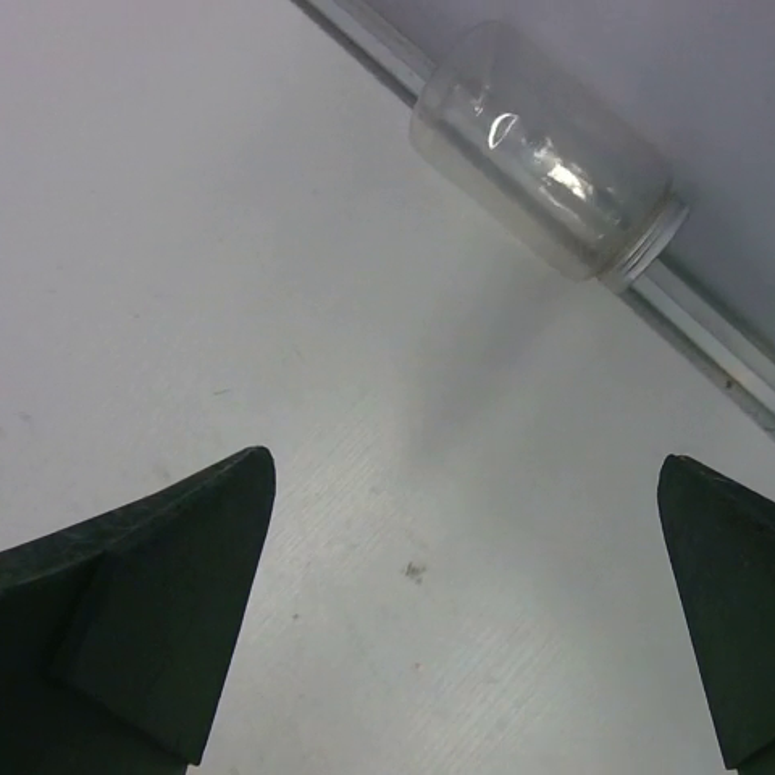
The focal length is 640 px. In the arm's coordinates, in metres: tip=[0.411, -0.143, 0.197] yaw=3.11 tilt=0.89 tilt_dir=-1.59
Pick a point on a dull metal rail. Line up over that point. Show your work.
Dull metal rail: pixel (774, 388)
Where the gripper would land: (476, 428)
Error right in the picture ~ 0.168 m
Error up in the picture ~ 0.022 m
Picture right, in the arm's axes = (cos(yaw), sin(yaw)) = (cos(3.11), sin(3.11)) = (-1.000, 0.032)
Picture up, in the arm's axes = (-sin(yaw), cos(yaw)) = (-0.032, -1.000)
Move = error right * picture right + error up * picture up = 0.168 * (-1.000, 0.032) + 0.022 * (-0.032, -1.000) = (-0.169, -0.017) m
New position = tip + move = (0.411, -0.143) + (-0.169, -0.017) = (0.242, -0.160) m
Length of the move = sqrt((-0.169)**2 + (-0.017)**2) = 0.170 m
Already lined up (within 0.02 m)? 0.170 >= 0.02, so no
